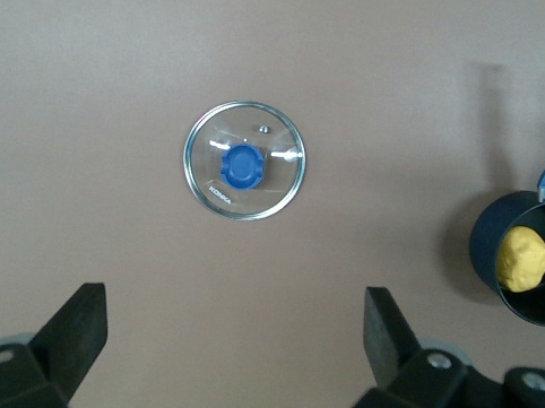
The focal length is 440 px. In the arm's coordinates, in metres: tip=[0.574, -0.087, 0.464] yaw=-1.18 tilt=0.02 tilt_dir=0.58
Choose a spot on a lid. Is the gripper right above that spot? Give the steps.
Lid: at (243, 149)
Spot straight below the gripper: (257, 172)
Offset right in the picture ≈ -0.018 m
Offset up in the picture ≈ 0.030 m
Picture right, in the arm's axes = (cos(yaw), sin(yaw)) = (cos(-1.18), sin(-1.18)) = (0.381, -0.925)
Picture up, in the arm's axes = (-sin(yaw), cos(yaw)) = (0.925, 0.381)
Move = offset right × picture right + offset up × picture up = -0.018 × (0.381, -0.925) + 0.030 × (0.925, 0.381) = (0.021, 0.028) m
New position = tip + move = (0.574, -0.087) + (0.021, 0.028) = (0.595, -0.059) m
Length of the move = √(0.021² + 0.028²) = 0.035 m
Lined up (within 0.02 m)? 0.035 ≥ 0.02, so no
